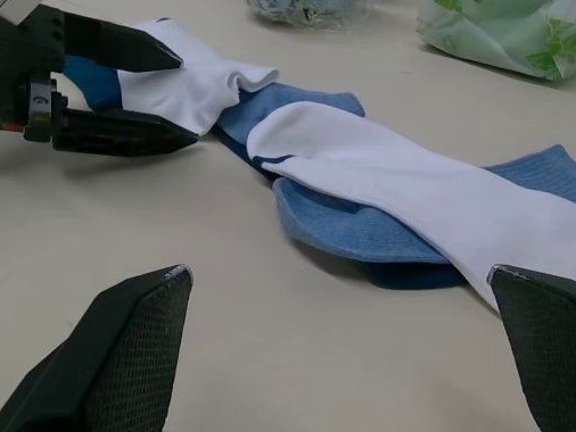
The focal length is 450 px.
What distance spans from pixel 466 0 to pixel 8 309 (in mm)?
422

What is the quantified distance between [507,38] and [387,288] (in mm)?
310

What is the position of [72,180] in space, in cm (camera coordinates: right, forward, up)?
(-11.1, 23.4, 1.8)

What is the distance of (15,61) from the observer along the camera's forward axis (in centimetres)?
20.7

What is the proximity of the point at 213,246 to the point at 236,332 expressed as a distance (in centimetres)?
5.0

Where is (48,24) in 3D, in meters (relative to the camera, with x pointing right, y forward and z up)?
(-0.115, 0.220, 0.092)

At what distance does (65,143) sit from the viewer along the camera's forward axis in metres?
0.228

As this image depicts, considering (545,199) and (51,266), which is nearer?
(51,266)

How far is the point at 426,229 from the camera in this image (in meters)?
0.197

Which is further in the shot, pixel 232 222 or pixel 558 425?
pixel 232 222

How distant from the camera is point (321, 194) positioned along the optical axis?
221 mm

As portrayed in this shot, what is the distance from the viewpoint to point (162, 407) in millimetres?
82

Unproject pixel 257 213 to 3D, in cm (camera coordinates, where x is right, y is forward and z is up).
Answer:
(-1.5, 22.4, 0.1)

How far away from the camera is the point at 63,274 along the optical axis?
7.20 inches

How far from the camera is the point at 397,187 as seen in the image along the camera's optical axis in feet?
0.730

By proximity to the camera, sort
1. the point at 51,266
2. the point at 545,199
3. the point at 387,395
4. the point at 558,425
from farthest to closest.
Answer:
1. the point at 545,199
2. the point at 51,266
3. the point at 387,395
4. the point at 558,425

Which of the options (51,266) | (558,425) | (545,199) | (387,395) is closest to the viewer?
(558,425)

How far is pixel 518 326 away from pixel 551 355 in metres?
0.013

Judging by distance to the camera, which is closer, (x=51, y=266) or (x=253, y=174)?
(x=51, y=266)

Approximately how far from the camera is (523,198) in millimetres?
223

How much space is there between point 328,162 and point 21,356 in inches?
6.45

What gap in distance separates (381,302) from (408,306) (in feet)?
0.035

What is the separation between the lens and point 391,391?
148 mm
